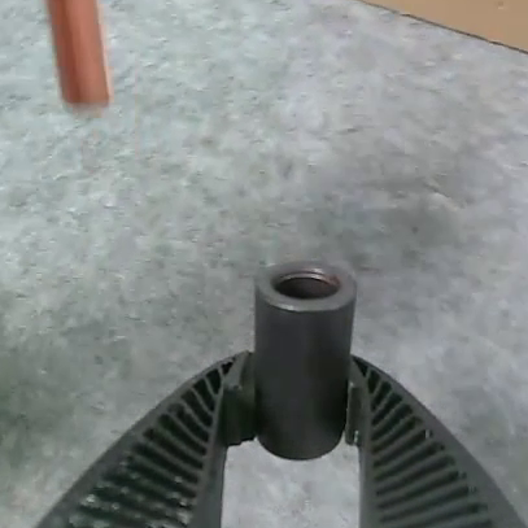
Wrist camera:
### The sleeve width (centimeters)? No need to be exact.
2 centimeters

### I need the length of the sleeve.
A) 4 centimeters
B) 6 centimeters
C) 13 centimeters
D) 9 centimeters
A)

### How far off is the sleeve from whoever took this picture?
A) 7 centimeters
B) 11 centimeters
B)

